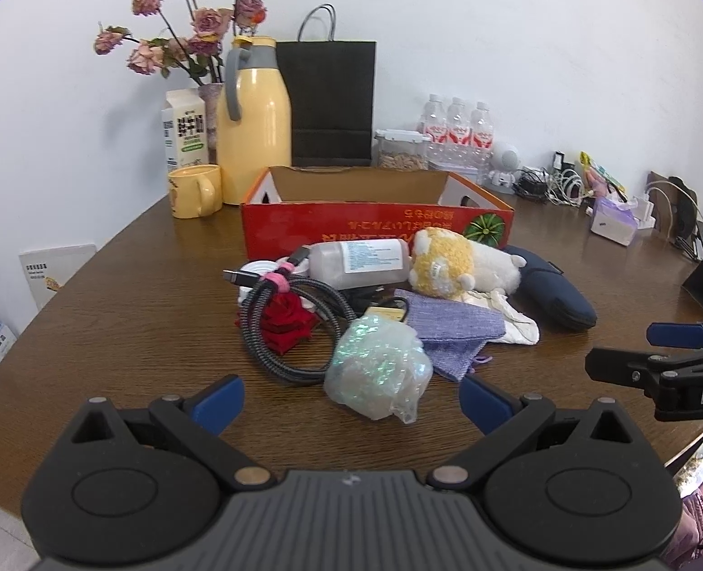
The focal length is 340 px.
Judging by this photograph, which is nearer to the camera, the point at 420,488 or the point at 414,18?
the point at 420,488

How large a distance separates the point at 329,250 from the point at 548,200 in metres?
0.762

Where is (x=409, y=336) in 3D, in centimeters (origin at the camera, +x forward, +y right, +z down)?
(20.2, 3.5, 3.1)

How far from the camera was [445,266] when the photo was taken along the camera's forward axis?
270 mm

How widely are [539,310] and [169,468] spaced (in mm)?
352

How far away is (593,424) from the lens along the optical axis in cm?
6.6

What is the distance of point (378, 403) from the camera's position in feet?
0.605

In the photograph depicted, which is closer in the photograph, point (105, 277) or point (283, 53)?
point (105, 277)

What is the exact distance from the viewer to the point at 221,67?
557 mm

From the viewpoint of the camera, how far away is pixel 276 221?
35.8 cm

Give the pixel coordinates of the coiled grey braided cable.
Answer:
(283, 326)

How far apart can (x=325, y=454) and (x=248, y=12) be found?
67.4 cm

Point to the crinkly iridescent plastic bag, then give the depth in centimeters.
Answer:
(378, 372), 18.2 centimeters

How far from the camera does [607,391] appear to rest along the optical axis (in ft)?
0.703

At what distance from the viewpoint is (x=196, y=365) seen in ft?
0.776

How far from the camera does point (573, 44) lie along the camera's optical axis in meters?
0.627

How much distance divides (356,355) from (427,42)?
0.809 metres

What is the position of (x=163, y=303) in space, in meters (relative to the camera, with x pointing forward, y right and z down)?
(0.306, -0.190, 0.017)

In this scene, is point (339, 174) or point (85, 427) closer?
point (85, 427)

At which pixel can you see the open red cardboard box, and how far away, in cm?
(378,222), 37.2 cm
